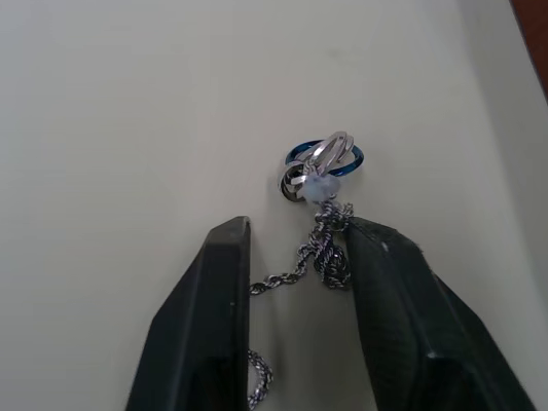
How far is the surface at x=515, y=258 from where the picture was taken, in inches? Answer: 4.3 in
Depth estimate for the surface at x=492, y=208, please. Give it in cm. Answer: 11.6 cm
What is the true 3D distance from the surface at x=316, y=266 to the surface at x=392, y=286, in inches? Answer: 1.4 in
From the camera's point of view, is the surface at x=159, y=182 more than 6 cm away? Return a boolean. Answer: true
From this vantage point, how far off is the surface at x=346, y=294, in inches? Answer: 4.0 in
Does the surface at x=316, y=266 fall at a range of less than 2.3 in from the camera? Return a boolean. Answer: false
